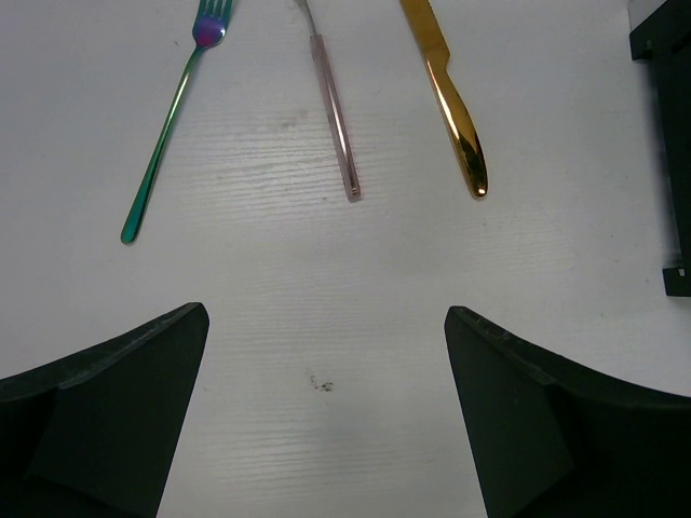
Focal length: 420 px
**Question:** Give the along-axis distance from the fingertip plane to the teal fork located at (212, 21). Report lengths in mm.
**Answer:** 243 millimetres.

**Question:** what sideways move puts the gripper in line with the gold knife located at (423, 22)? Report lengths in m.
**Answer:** Right 0.063 metres.

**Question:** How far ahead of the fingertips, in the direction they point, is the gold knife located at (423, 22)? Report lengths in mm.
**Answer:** 239 millimetres.

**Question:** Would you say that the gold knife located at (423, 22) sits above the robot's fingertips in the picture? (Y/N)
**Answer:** Y.

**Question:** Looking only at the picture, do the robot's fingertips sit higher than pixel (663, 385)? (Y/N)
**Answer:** Y.

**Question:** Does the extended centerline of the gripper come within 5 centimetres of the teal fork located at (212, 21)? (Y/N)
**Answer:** N.

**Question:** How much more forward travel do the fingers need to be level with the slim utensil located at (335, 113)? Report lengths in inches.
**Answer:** 7.4 inches.

